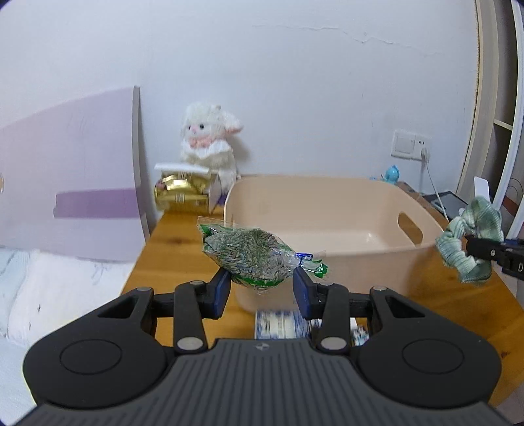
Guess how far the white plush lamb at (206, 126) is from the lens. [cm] About 54.8 centimeters
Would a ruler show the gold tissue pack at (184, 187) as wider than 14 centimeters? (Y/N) N
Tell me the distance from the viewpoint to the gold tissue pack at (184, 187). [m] About 0.512 meters
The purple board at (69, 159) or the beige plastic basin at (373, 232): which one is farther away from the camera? The purple board
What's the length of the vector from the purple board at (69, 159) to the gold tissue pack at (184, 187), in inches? About 17.7 inches
